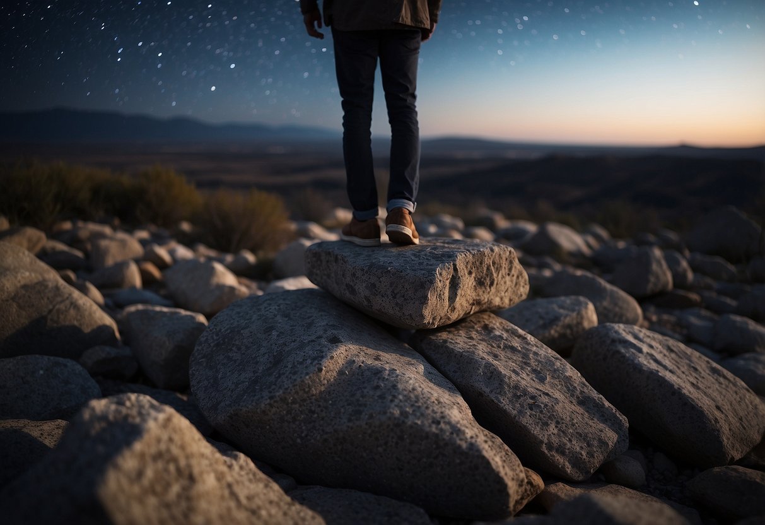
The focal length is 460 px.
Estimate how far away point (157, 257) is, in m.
4.62
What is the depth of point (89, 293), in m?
3.33
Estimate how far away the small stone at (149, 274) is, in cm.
425.0
